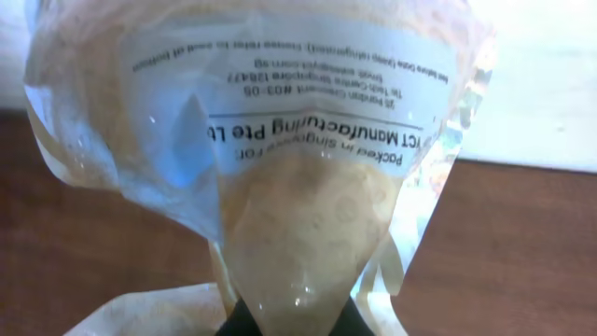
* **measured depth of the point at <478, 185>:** 270 millimetres
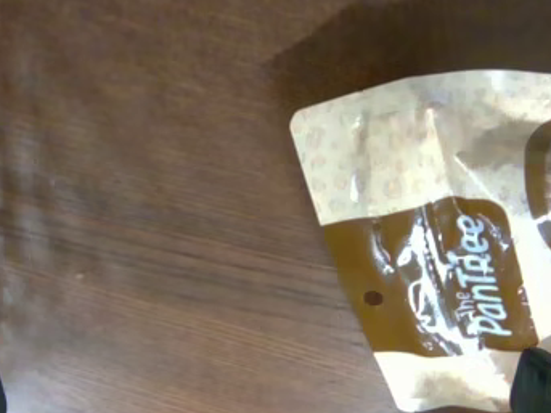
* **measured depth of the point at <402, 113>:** 180 millimetres
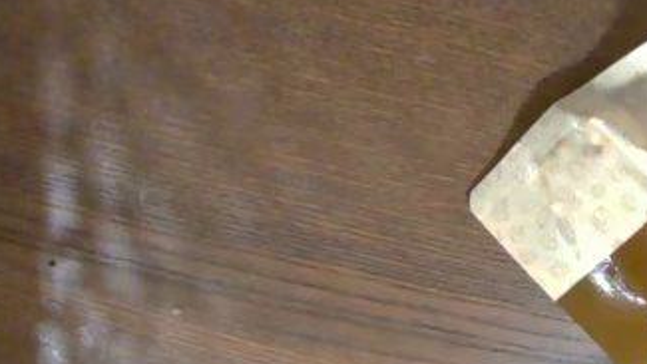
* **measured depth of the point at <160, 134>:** 238 millimetres
